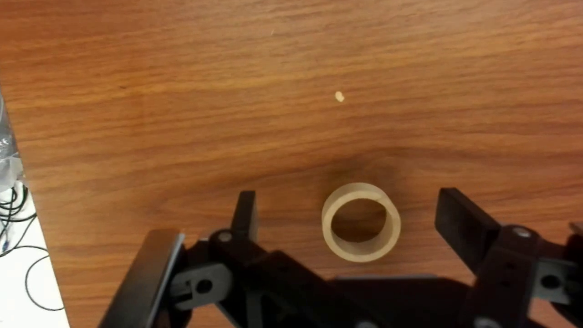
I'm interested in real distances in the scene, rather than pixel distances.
The distance separating pixel (469,210) and pixel (565,62) is roughly 3.9 inches.
Taking depth into account, pixel (393,164) and pixel (482,289) are 4.2 inches apart.
The vector from pixel (507,57) to pixel (242,211) has a length of 5.9 inches.
The range from the camera to pixel (482,289) is 3.2 inches.
From the camera's viewpoint, the closer of pixel (507,57) and pixel (469,210) is pixel (469,210).
